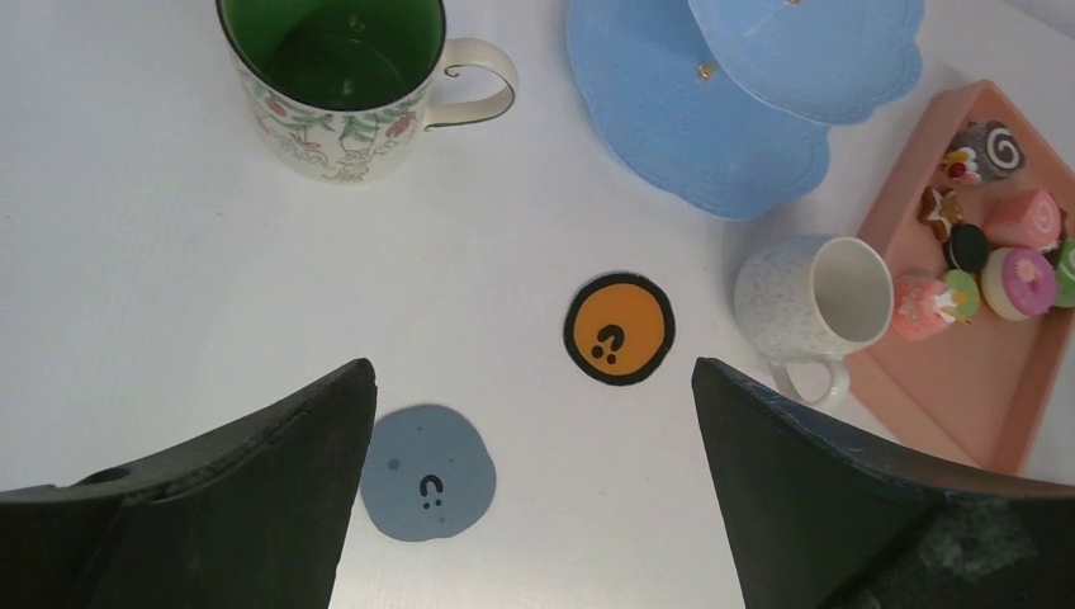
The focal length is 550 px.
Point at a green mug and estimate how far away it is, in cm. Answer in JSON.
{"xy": [337, 60], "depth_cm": 34.2}
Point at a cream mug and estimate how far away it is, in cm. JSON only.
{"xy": [811, 297], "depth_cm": 35.9}
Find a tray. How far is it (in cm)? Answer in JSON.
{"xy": [953, 387], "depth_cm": 49.5}
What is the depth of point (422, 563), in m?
0.339
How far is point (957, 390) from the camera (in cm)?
49.6
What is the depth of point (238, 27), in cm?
25.1
